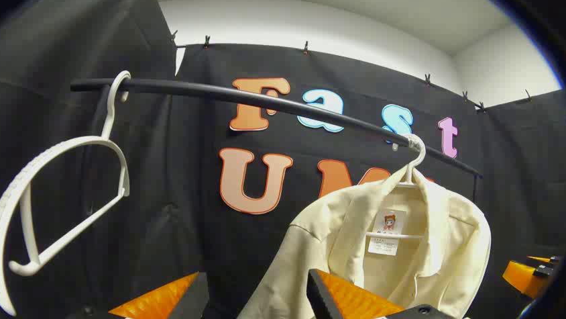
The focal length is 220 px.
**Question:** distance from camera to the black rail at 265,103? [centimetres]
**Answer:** 26.5 cm

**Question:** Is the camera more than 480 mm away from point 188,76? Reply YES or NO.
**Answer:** YES

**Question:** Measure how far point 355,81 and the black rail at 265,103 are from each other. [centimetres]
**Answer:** 106.0 cm

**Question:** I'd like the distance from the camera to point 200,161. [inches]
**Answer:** 42.1 in

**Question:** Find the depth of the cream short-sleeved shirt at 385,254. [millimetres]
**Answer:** 312 mm

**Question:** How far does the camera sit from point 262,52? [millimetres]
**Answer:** 1189 mm

